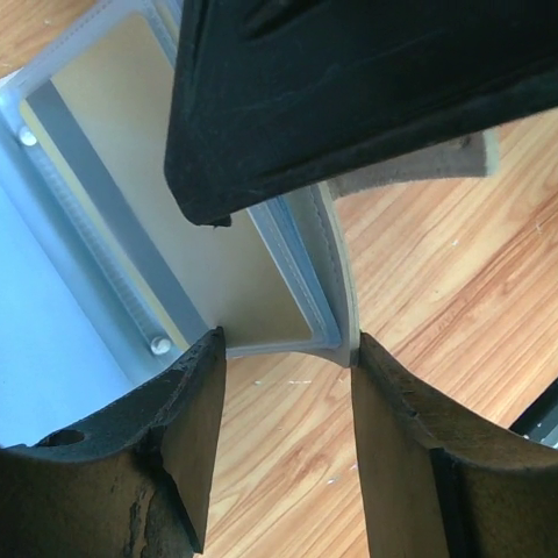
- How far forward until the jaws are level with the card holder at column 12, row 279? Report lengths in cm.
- 1.2 centimeters.
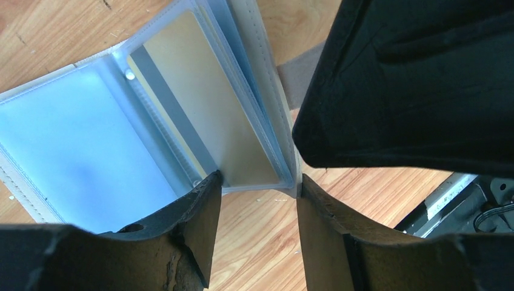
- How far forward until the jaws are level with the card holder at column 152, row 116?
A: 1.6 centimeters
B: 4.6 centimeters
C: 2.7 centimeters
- C
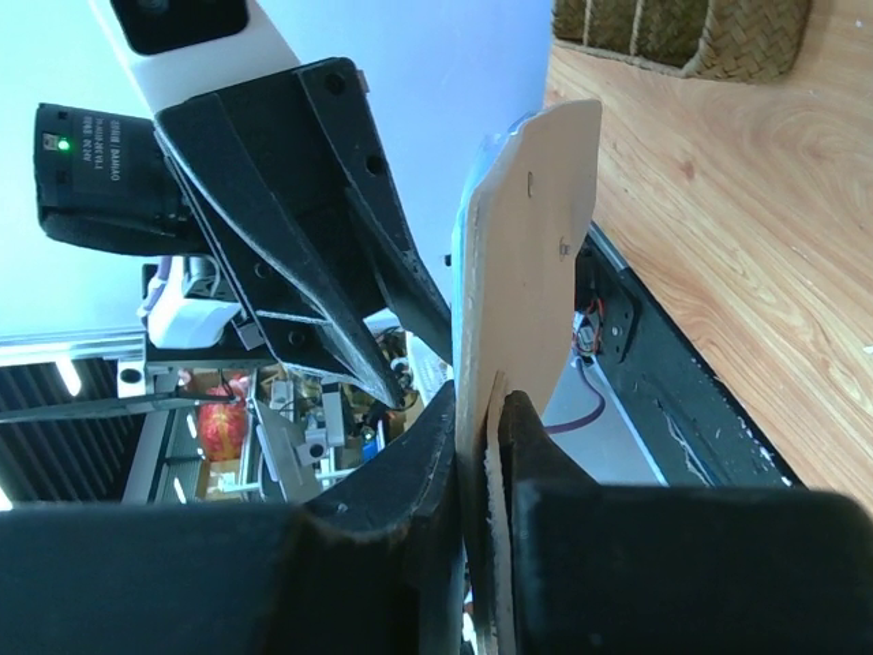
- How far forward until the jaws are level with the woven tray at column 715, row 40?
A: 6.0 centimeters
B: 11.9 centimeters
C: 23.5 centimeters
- C
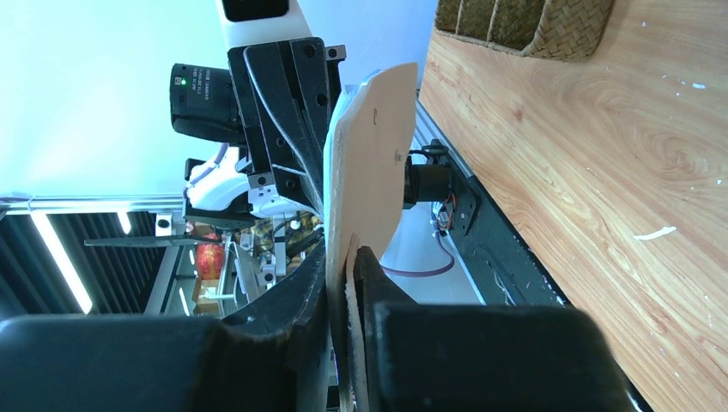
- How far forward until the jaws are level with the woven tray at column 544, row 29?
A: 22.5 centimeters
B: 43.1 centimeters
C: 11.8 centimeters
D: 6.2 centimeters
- A
